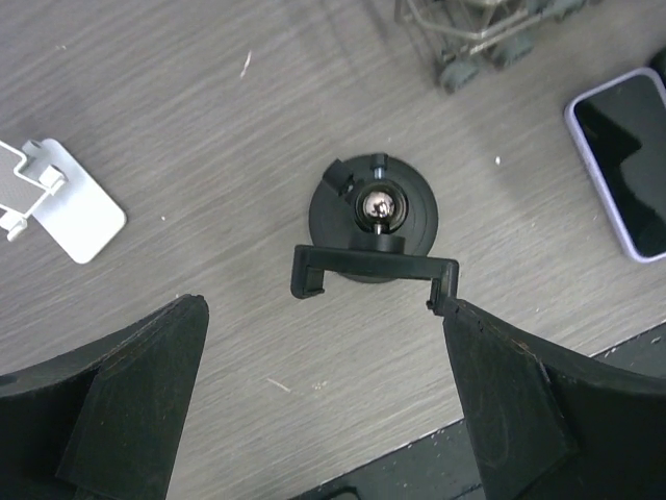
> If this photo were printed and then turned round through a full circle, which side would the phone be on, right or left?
right
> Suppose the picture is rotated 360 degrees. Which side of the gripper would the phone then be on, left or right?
right
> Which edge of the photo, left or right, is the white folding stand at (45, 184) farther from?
right
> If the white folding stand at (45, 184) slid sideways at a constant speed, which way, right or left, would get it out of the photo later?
right
